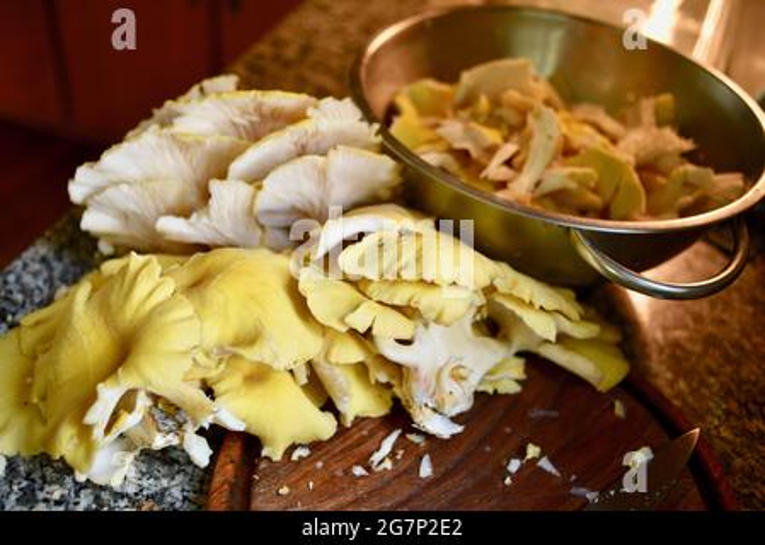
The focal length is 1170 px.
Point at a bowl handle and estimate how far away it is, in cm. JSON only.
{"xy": [660, 286], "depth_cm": 54.3}
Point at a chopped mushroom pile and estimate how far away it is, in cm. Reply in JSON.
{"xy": [557, 147], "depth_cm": 63.4}
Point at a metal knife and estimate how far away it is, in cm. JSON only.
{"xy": [655, 479], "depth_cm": 54.3}
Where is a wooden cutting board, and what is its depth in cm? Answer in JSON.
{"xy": [479, 457], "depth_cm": 56.4}
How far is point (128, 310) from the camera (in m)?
0.508
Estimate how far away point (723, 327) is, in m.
0.653
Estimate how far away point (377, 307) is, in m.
0.528
